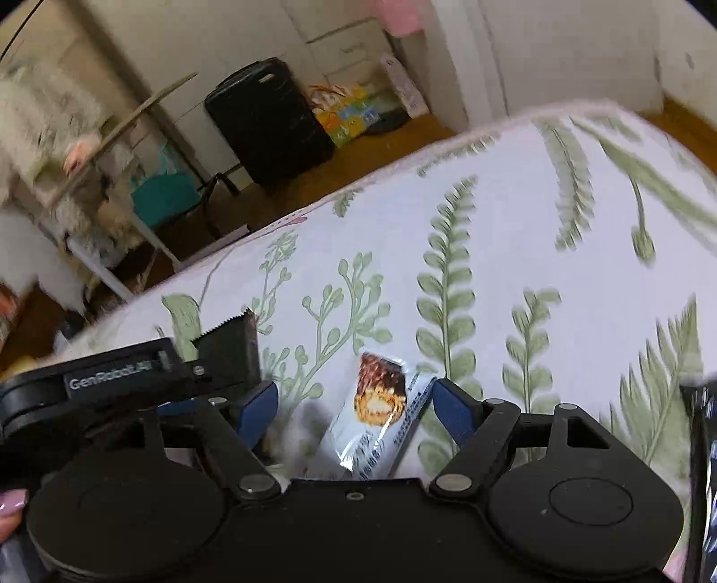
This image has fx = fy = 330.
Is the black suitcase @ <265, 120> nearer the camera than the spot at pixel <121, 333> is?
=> no
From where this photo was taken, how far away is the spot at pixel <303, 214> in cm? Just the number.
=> 33
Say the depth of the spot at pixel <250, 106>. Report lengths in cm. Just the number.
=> 109
